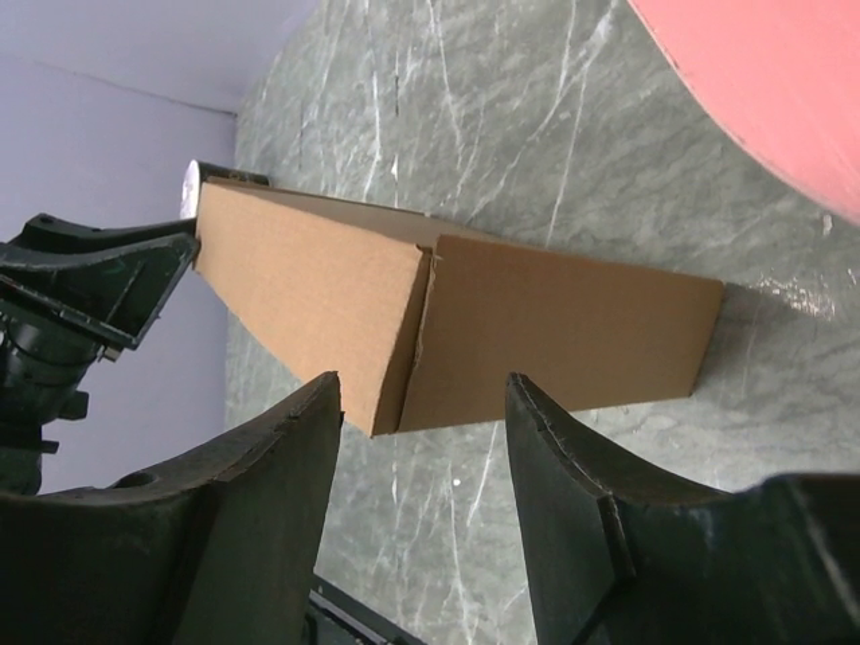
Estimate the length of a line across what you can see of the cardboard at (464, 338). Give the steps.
Actual size ≈ 26.0 cm
Opposite edges: (214, 288), (693, 384)
Apparent size = √((693 - 214)² + (384 - 288)²) = 489 px
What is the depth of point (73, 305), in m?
0.341
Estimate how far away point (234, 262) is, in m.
0.279
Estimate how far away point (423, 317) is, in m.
0.154
